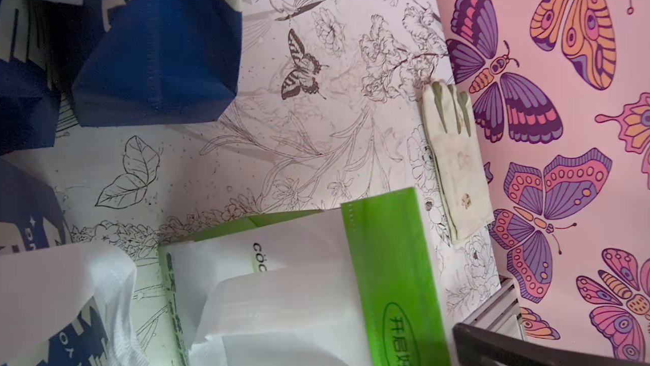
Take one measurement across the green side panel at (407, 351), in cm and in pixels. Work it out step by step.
Real span: about 3.1 cm
Edges: (372, 359), (446, 343)
Span in pixels = sqrt((446 - 372)^2 + (359 - 343)^2) = 76 px
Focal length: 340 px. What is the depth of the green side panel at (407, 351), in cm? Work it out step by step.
Distance from the camera = focal length * real span / span in pixels = 340 * 3.1 / 76 = 13.9 cm
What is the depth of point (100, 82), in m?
0.215
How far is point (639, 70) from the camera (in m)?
0.487
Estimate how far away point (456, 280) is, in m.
0.580
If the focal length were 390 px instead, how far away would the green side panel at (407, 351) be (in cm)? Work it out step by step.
Distance from the camera = focal length * real span / span in pixels = 390 * 3.1 / 76 = 15.9 cm
